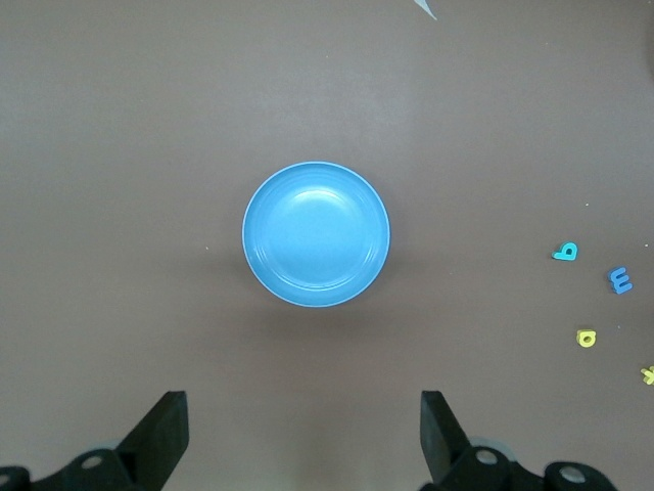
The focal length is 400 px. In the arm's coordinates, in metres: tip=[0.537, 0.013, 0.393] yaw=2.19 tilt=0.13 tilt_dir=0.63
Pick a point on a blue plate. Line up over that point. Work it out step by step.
Blue plate: pixel (316, 234)
Spot straight below the gripper: (322, 233)
Gap right in the image ≈ -0.008 m
Gap up in the image ≈ -0.001 m
Image right, in the arm's axes = (cos(yaw), sin(yaw)) = (cos(2.19), sin(2.19)) = (-0.580, 0.814)
Image up, in the arm's axes = (-sin(yaw), cos(yaw)) = (-0.814, -0.580)
Move = gap right · image right + gap up · image up = -0.008 · (-0.580, 0.814) + (-0.001) · (-0.814, -0.580) = (0.005, -0.006) m
Goal = tip + move = (0.537, 0.013) + (0.005, -0.006) = (0.542, 0.007) m
Distance to move = √(0.005² + (-0.006)²) = 0.008 m
Already lined up (within 0.02 m)? 0.008 < 0.02, so yes
